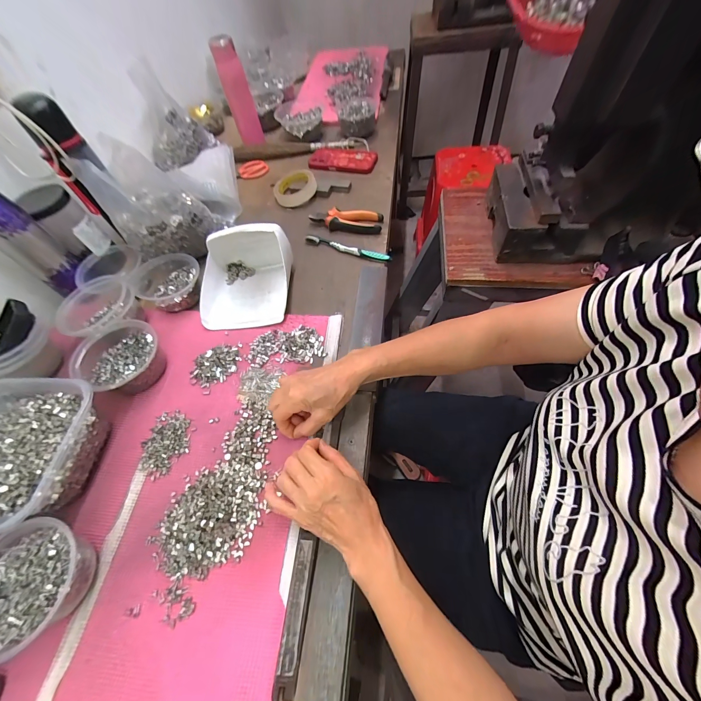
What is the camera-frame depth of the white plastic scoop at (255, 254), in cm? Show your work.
Opposite edges: (246, 224), (246, 329)
Physical size across the line of sight ≈ 18.2 cm
Size in the image = 329 − 224 = 105 px
Focal length ≈ 300 px
Depth = focal length × physical size ÷ size in the image = 300 × 18.2 ÷ 105 = 52.0 cm
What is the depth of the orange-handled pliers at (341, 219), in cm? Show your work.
Opposite edges: (308, 217), (382, 223)
Physical size across the line of sight ≈ 15.2 cm
Size in the image = √((382 − 308)² + (223 − 217)²) = 74 px
Depth = focal length × physical size ÷ size in the image = 300 × 15.2 ÷ 74 = 61.6 cm
